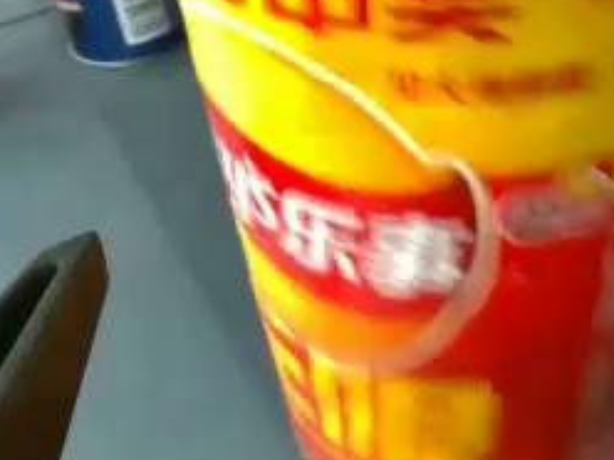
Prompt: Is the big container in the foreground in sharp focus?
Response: No, it looks blurry.

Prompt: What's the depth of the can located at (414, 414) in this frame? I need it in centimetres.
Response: 11.1

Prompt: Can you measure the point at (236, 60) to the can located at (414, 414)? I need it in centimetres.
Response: 5.5

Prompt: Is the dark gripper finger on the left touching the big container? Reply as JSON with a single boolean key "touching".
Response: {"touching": false}

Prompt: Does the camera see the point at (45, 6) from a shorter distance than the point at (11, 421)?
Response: Nope.

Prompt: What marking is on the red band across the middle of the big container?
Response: The red band has large white Chinese characters on it.

